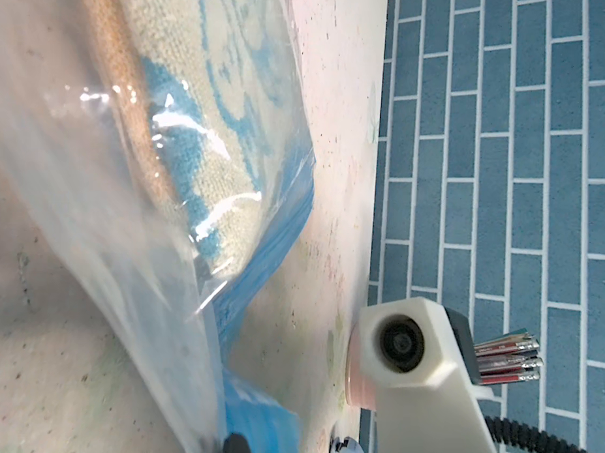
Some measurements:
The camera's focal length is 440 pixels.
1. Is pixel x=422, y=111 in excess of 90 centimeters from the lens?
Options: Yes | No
No
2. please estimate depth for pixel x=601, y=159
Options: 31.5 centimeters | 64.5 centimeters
64.5 centimeters
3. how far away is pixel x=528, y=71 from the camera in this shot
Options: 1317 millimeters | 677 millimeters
677 millimeters
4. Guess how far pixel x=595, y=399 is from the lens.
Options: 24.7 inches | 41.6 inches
24.7 inches
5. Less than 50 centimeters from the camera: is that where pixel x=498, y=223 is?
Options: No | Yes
No
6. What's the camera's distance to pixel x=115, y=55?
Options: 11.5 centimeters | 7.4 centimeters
11.5 centimeters
